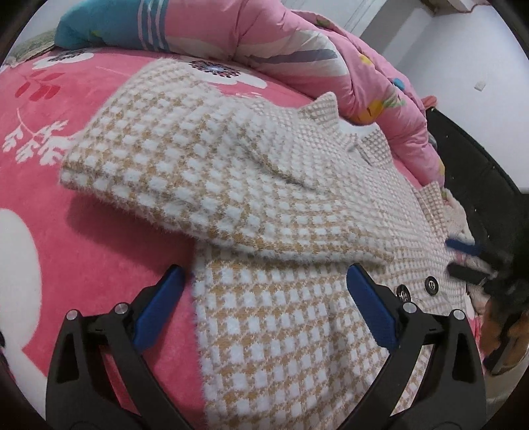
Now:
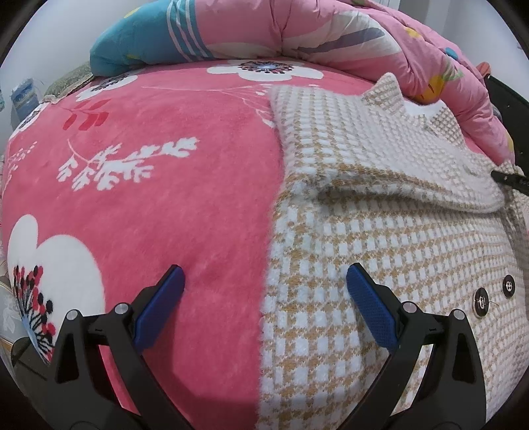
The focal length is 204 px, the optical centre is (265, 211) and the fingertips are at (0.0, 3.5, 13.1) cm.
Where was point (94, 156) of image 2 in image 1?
[40, 129]
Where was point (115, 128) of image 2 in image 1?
[64, 104]
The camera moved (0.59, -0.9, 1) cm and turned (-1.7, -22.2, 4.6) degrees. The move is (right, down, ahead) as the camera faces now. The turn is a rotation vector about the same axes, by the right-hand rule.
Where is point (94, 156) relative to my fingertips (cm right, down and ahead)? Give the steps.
Match in image 1: (40, 129)
Lens distortion: too large to triangulate
Depth by eye ≈ 15.9 cm
Right of the camera ≈ -18.9 cm
Down from the camera ≈ -6.0 cm
Offset = (right, down, depth) - fingertips = (-18.9, -6.0, 15.9) - (0.0, 3.5, 13.1) = (-18.9, -9.5, 2.8) cm
Would closing now pinch that exact spot? no
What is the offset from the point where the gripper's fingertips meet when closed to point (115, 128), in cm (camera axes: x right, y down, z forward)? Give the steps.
Match in image 1: (64, 104)
Lens distortion: too large to triangulate
Depth by eye ≈ 19.6 cm
Right of the camera ≈ -19.6 cm
Down from the camera ≈ -10.8 cm
Offset = (right, down, depth) - fingertips = (-19.6, -10.8, 19.6) - (0.0, 3.5, 13.1) = (-19.6, -14.3, 6.5) cm
Would closing now pinch that exact spot? no
